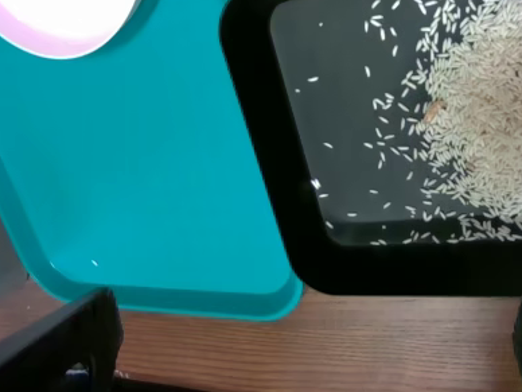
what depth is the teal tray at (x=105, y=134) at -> about 13.6 inches
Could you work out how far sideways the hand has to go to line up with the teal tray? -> left 6.6 inches
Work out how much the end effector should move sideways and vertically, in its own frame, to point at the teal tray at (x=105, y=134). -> left 6.6 inches, then down 2.3 inches
